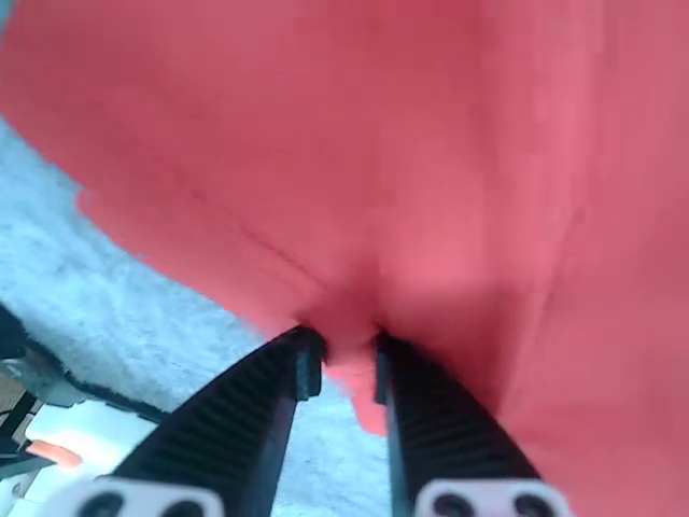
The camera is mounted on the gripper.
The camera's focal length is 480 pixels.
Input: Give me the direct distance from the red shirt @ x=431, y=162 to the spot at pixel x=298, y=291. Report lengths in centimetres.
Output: 4.8 centimetres
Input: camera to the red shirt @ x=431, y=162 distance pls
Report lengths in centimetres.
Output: 8.7 centimetres
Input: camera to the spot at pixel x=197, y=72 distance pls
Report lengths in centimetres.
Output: 8.1 centimetres
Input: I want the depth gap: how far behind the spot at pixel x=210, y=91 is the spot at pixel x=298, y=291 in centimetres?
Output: 3.4 centimetres
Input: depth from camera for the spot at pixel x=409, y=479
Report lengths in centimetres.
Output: 8.1 centimetres
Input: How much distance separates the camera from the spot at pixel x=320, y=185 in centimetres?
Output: 9.5 centimetres
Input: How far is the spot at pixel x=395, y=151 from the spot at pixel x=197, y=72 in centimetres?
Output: 3.6 centimetres
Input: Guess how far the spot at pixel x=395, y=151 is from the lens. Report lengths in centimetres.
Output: 8.7 centimetres
